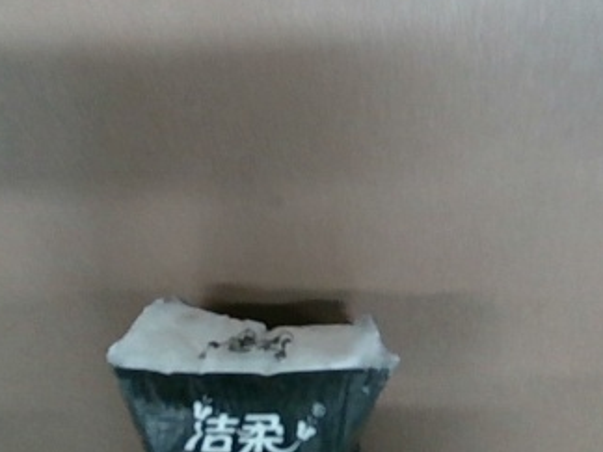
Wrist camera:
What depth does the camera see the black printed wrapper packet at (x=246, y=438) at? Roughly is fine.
12 centimeters

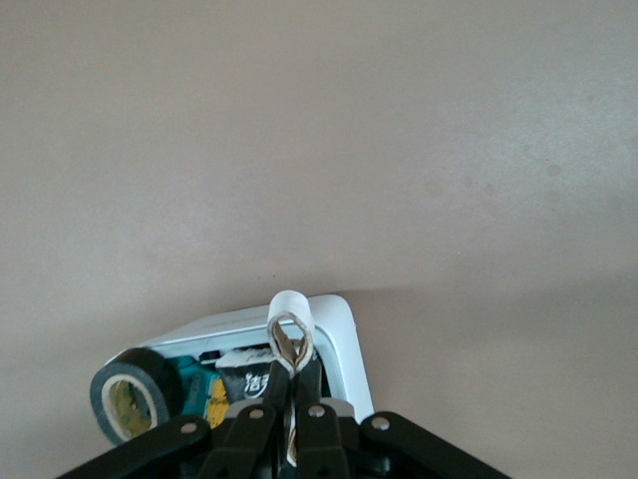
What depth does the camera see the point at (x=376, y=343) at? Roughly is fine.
32 centimeters

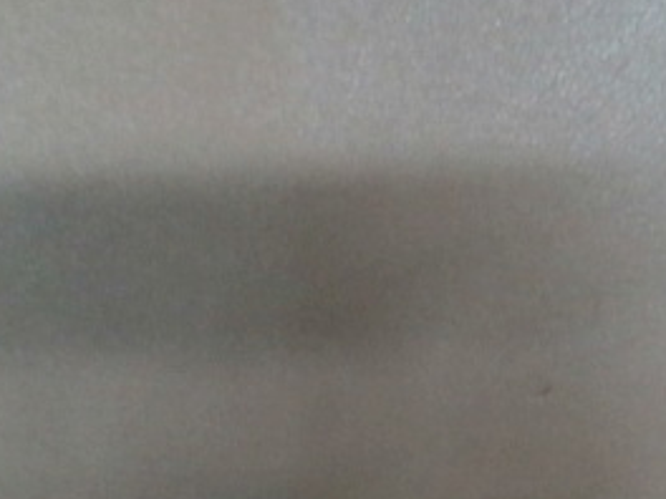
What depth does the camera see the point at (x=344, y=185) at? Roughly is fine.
16 centimeters

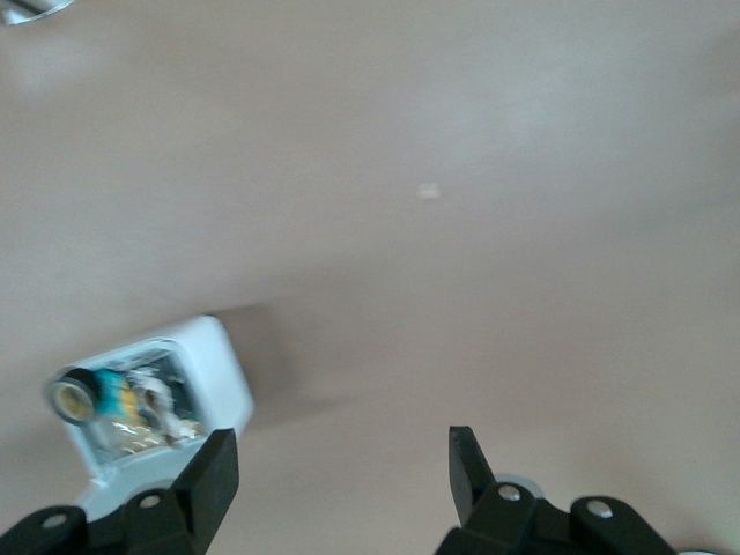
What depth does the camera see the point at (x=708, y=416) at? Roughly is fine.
56 centimeters

